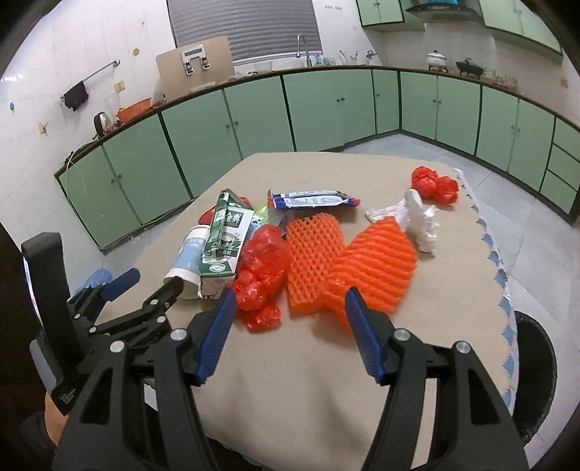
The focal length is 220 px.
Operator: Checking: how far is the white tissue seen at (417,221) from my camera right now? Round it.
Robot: About 24cm
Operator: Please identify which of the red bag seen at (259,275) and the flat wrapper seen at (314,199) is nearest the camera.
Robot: The red bag
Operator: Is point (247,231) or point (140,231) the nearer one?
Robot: Point (247,231)
